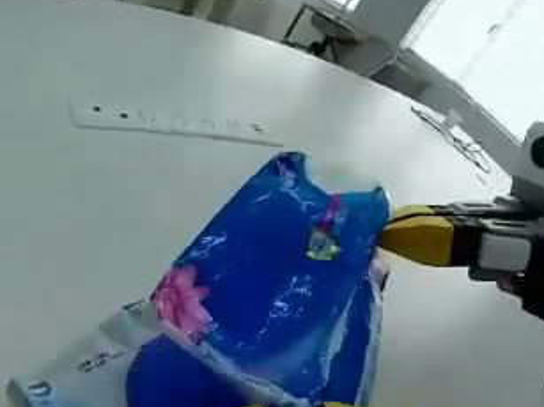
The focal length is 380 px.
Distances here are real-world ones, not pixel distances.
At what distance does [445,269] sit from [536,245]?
12.33 inches

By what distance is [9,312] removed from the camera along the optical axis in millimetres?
185

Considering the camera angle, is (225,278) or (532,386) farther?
(532,386)

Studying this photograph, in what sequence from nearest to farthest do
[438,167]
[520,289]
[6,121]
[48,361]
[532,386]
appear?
[48,361] < [520,289] < [6,121] < [532,386] < [438,167]

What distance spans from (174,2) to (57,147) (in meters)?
4.687

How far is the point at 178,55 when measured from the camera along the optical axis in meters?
0.633

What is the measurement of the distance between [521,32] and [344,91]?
1966 millimetres

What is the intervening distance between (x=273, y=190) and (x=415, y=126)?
43.06 inches

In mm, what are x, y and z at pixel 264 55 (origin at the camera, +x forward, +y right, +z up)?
(894, -21, 375)

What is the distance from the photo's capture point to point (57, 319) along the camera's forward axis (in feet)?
0.658

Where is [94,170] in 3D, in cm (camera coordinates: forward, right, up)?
(31.7, -16.3, 3.3)

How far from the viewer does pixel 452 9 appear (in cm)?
233.9

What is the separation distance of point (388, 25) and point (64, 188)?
3.049 m

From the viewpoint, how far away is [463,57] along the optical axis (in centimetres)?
231.6

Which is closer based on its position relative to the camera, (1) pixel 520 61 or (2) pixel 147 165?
(2) pixel 147 165

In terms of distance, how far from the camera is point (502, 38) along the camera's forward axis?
206.1 cm

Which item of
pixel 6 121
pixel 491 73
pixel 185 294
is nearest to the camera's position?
pixel 185 294

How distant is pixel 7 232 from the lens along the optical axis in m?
0.225

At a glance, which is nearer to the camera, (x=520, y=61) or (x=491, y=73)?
(x=520, y=61)

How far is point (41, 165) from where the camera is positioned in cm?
28.9

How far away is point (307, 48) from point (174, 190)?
299.0cm

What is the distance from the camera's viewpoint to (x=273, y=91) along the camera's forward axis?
70.4 centimetres

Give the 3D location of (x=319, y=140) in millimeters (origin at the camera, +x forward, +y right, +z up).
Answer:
(616, 79, 106)
